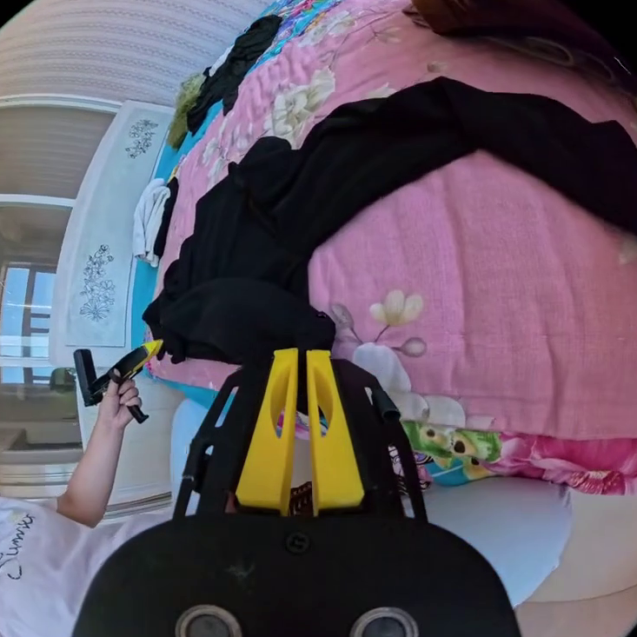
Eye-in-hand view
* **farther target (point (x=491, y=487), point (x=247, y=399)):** point (x=491, y=487)
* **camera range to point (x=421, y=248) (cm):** 16.2
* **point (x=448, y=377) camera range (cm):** 14.5
